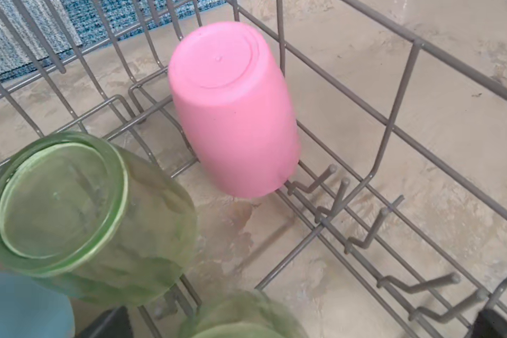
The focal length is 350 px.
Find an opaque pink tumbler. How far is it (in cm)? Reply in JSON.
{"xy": [229, 87], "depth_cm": 18.9}
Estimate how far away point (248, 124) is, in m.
0.201
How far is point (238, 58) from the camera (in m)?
0.198
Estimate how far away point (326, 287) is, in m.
0.270
